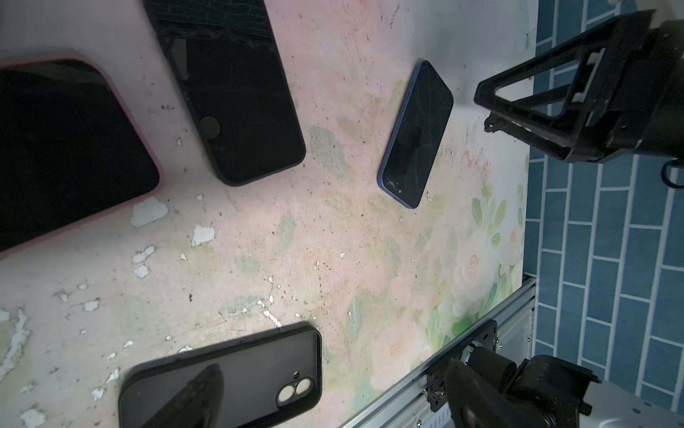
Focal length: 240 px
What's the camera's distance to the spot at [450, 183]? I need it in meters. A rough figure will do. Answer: 0.34 m
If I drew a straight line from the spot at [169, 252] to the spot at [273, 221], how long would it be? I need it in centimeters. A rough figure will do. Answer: 8 cm
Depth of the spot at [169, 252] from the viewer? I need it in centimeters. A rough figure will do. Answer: 17 cm
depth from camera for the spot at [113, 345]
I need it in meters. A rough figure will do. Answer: 0.15 m
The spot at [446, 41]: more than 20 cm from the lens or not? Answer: yes
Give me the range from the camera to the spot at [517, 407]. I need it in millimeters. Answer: 284 mm
